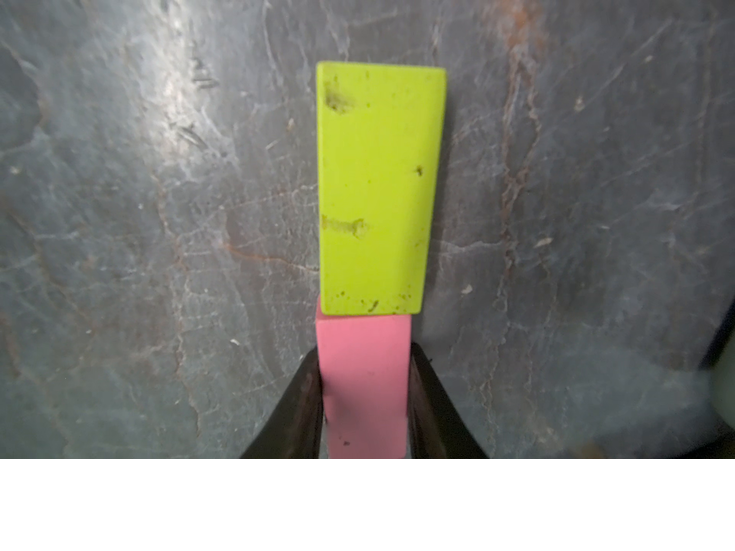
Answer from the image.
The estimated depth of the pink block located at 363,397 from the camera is 85 mm.
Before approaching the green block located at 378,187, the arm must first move 3 mm to the right and 67 mm up.
